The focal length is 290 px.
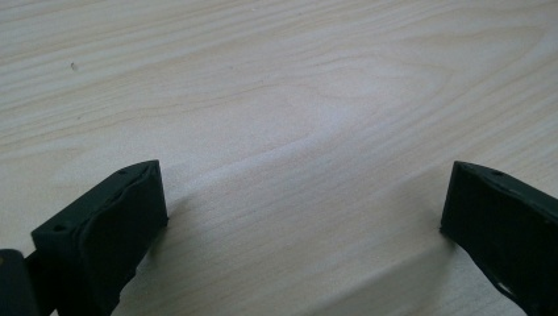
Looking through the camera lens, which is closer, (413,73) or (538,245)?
(538,245)

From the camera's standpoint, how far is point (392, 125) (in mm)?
113

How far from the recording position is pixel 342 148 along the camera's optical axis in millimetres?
109

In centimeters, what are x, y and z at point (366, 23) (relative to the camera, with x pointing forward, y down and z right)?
(13.9, -6.6, 4.3)

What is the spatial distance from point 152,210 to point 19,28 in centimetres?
13.3

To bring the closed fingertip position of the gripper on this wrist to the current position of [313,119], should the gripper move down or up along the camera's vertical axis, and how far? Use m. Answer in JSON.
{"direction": "up", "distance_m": 0.023}

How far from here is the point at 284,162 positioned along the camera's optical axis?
106 mm

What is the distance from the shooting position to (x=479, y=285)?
0.087 metres

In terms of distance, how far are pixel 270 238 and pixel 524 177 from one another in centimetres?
9.5

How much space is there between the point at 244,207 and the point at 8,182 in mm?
87

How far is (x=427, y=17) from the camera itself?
14.1 cm

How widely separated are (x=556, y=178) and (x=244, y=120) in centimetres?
11.7

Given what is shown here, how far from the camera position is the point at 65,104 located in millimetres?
118

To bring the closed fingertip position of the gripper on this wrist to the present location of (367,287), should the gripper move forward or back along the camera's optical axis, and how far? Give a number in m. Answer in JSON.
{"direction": "back", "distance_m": 0.026}

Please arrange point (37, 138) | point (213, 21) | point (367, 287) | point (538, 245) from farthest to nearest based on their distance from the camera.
point (213, 21)
point (37, 138)
point (367, 287)
point (538, 245)

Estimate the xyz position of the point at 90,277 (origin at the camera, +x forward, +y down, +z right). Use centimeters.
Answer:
(5.6, 2.4, -3.7)

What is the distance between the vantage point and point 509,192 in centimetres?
6.4

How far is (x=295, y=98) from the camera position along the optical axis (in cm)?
11.9

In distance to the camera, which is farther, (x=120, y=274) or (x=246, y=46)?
(x=246, y=46)

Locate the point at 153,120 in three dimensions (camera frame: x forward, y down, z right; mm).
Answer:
(114, -15, -50)

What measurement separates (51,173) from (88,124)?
0.022 m

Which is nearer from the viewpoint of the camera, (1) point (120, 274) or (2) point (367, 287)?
(1) point (120, 274)

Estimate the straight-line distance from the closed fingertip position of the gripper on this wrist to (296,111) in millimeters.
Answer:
27

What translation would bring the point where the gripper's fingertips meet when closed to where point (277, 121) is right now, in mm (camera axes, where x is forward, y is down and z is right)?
(0, -22, -10)

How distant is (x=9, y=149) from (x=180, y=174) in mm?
68

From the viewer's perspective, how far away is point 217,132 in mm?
112

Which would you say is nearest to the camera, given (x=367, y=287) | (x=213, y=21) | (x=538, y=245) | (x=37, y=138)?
(x=538, y=245)
